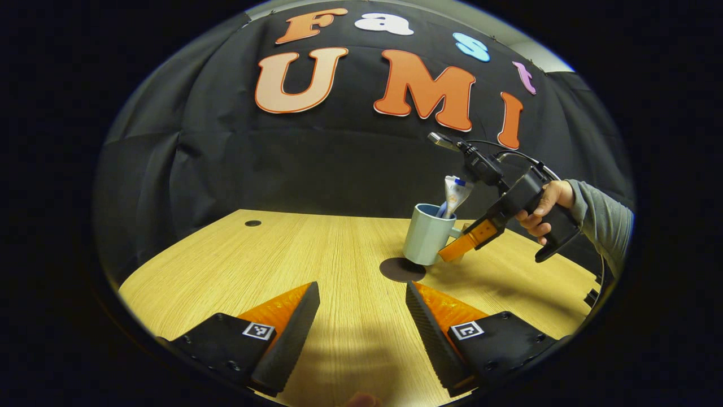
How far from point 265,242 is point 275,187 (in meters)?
0.229

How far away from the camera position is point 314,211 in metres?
0.596

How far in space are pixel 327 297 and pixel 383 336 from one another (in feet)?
0.356

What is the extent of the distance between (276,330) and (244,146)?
0.593m

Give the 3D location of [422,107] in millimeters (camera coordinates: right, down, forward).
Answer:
(196, -367, 473)

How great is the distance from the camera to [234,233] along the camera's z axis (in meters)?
0.408

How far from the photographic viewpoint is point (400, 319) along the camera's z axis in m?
0.204

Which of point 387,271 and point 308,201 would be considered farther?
point 308,201

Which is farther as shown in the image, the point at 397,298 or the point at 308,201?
the point at 308,201

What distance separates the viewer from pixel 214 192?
48.7 centimetres

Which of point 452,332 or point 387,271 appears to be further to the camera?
point 387,271

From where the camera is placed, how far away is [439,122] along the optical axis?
50.3cm

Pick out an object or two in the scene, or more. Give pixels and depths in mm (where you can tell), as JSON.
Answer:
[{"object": "dark round coaster", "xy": [401, 269], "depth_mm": 339}, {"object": "grey sleeve", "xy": [604, 218]}, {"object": "pale blue cup", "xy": [427, 235], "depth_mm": 292}, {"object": "wooden desktop", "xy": [282, 255], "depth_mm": 349}]

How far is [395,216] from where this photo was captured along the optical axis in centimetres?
63.9

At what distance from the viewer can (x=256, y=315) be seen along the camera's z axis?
3.05 inches

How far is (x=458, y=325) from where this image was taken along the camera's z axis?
0.064 m

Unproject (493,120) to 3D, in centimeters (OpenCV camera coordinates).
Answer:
(53.2, -39.9, 49.4)

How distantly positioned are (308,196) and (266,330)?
536 mm
